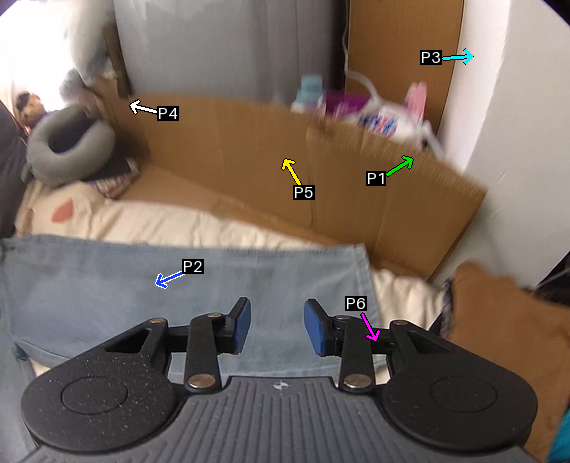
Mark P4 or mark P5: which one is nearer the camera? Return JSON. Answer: {"value": "mark P5"}
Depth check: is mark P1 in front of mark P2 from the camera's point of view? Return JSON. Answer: {"value": true}
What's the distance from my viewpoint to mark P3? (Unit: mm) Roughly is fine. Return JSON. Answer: {"value_mm": 286}
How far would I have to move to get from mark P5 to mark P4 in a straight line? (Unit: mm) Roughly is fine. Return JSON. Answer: {"value_mm": 467}
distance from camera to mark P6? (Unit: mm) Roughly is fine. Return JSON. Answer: {"value_mm": 84}
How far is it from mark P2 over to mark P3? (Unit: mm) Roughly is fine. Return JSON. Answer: {"value_mm": 675}
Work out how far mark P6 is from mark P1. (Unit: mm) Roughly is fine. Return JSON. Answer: {"value_mm": 270}
